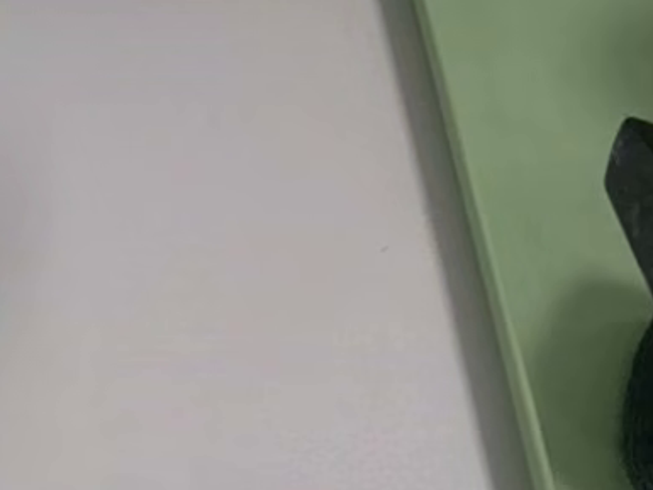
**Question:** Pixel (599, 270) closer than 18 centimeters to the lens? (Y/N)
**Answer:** N

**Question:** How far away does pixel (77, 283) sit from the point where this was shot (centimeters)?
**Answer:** 28.4 centimeters

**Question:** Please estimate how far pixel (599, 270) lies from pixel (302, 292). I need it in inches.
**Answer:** 3.1 inches

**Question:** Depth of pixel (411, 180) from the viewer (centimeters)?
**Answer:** 31.0 centimeters

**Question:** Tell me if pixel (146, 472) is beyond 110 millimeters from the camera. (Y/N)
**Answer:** Y

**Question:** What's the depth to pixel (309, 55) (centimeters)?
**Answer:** 31.3 centimeters

